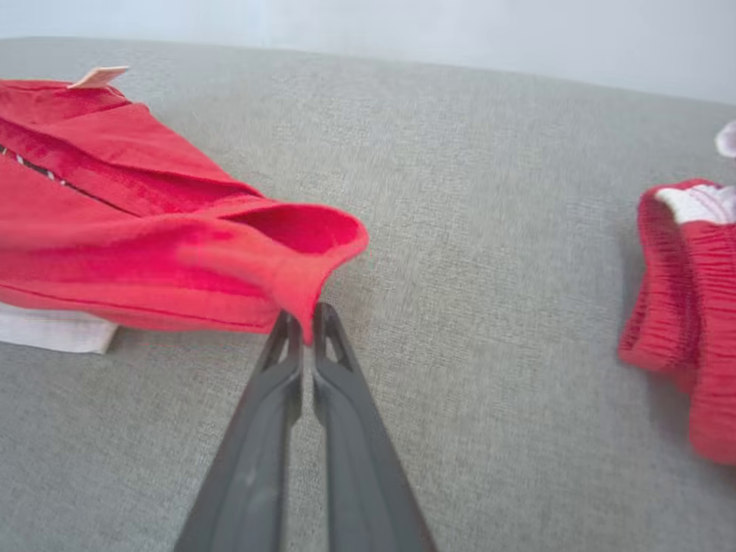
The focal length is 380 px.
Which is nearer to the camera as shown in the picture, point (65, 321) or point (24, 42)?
point (65, 321)

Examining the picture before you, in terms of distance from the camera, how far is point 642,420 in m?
0.156

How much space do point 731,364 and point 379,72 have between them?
0.916 feet

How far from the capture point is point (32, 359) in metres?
0.162

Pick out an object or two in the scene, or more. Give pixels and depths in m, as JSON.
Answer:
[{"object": "shorts", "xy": [712, 329], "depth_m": 0.137}, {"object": "jersey", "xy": [61, 222], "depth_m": 0.144}]

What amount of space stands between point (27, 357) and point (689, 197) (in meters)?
0.305

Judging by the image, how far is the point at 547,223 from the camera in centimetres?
20.7

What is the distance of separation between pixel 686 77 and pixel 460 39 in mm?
240

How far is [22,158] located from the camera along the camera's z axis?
0.164 meters

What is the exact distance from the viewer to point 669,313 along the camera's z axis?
15.5 cm

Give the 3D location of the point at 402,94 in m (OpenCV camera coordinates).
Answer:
(0.024, -0.133, 0.279)

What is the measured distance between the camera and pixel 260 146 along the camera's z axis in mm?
239

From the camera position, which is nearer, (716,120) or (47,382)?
(47,382)

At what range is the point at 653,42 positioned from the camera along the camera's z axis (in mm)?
404

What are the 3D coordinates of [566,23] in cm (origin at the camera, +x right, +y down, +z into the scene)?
(20.6, -26.4, 40.9)

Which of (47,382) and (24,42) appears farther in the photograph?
(24,42)

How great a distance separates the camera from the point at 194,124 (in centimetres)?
25.3
